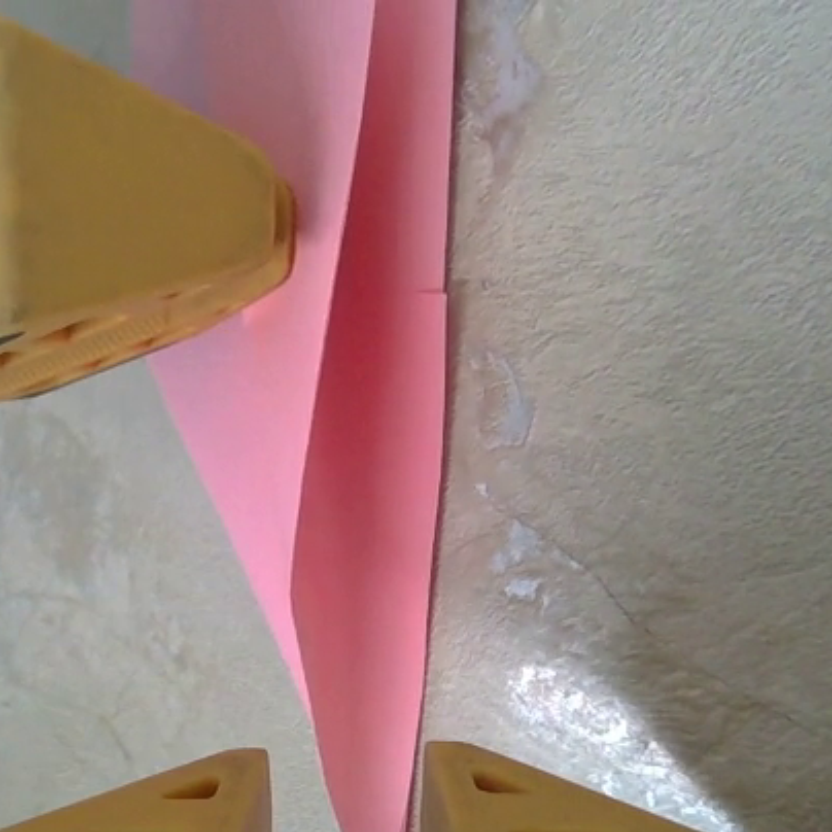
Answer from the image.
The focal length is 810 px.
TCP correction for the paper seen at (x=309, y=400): left: 0.3 inches, then up: 0.9 inches
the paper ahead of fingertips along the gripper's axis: 2.6 inches
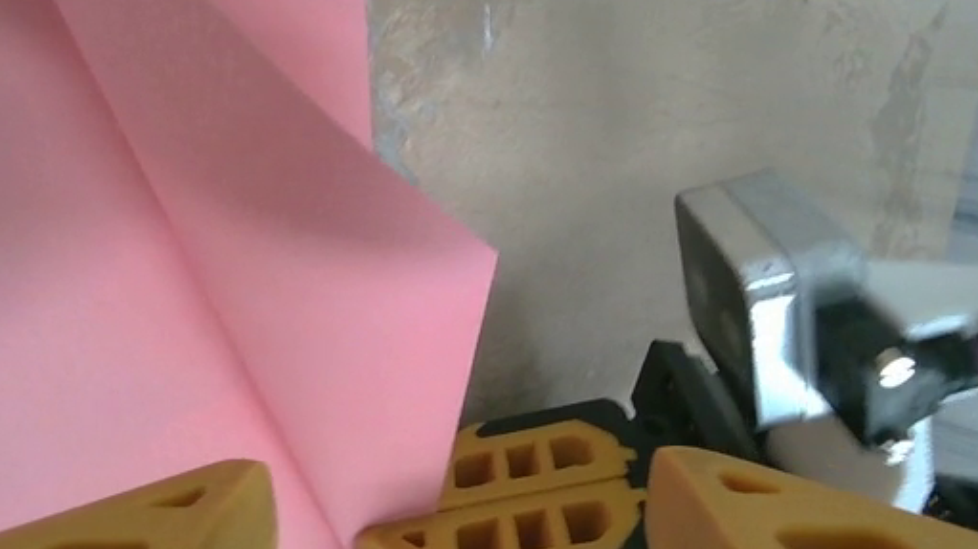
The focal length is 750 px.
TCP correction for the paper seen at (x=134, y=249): left: 2.2 inches, then up: 0.4 inches
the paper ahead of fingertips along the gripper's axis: 1.7 inches
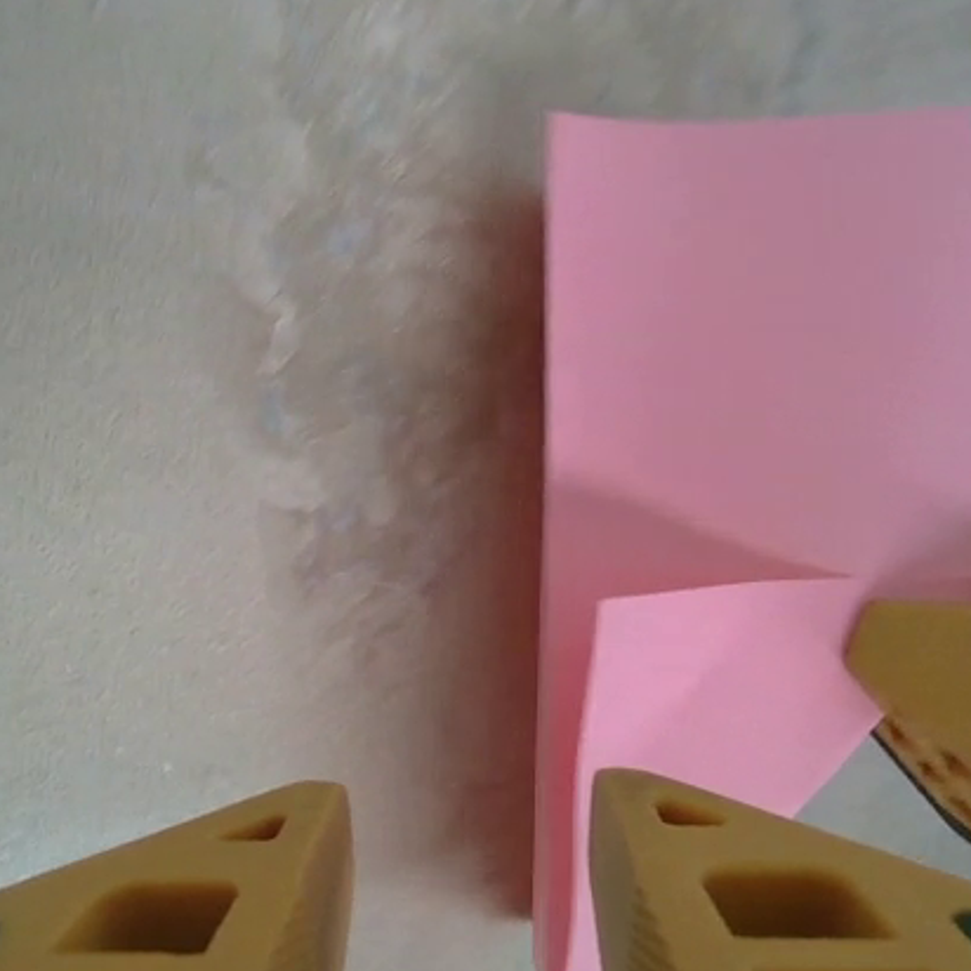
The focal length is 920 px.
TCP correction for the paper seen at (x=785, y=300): right: 2.7 inches, then up: 0.8 inches
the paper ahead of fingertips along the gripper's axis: 4.7 inches
